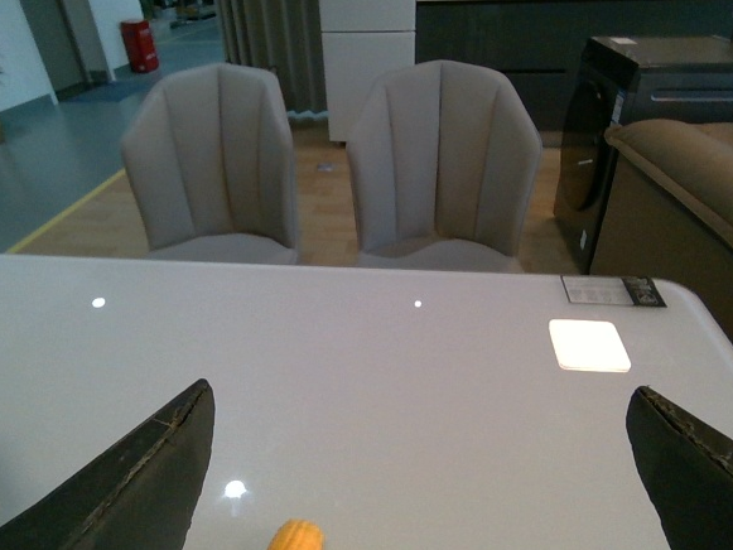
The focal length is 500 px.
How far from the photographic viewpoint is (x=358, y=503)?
0.460m

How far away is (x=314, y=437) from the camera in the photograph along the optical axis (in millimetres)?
533

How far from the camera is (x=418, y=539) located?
427 mm

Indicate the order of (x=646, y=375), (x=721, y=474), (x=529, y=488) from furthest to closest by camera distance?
1. (x=646, y=375)
2. (x=529, y=488)
3. (x=721, y=474)

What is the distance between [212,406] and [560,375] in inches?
23.02

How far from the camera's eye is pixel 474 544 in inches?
16.68

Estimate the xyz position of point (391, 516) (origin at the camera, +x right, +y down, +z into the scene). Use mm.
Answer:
(23, 219, 447)

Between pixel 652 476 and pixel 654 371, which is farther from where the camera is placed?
pixel 654 371

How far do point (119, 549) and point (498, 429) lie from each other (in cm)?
51.5

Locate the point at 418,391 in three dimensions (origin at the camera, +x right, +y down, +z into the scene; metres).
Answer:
(0.061, 0.139, 0.592)

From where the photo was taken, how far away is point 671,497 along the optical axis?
0.272ft

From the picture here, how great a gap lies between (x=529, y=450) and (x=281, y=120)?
3.212 feet

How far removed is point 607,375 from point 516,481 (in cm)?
21.5

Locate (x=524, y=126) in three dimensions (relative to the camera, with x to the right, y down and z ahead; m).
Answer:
(0.347, -0.326, 1.102)

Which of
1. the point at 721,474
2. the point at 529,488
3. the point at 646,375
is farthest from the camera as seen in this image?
the point at 646,375

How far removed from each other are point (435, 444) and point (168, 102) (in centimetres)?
108.1

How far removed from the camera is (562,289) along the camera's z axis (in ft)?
2.546

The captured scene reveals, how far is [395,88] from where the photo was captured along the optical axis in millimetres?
1156

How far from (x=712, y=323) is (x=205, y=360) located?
701 millimetres

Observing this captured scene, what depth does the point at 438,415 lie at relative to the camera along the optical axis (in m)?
0.557

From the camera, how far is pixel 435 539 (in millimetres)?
427

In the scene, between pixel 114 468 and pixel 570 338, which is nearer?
pixel 114 468
